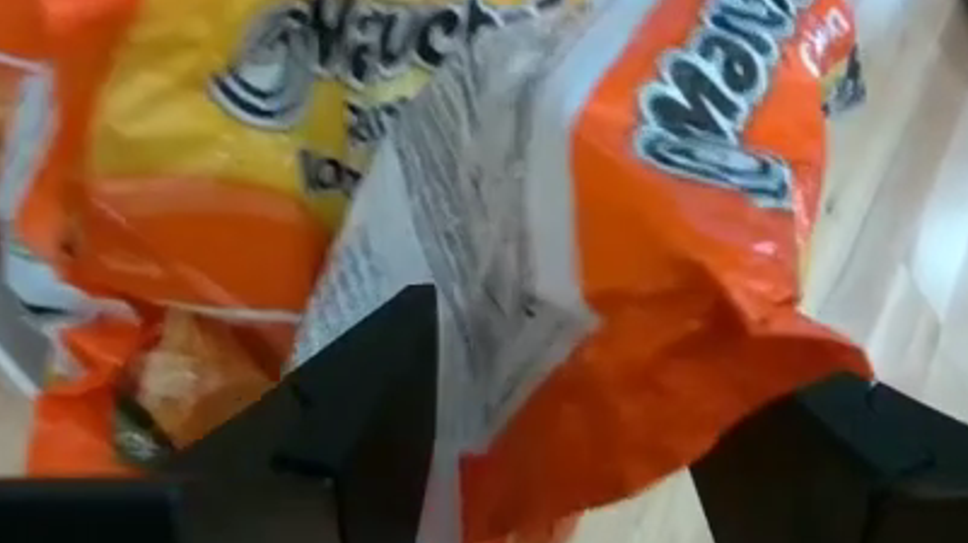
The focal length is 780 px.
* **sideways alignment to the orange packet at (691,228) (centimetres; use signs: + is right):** 1.1
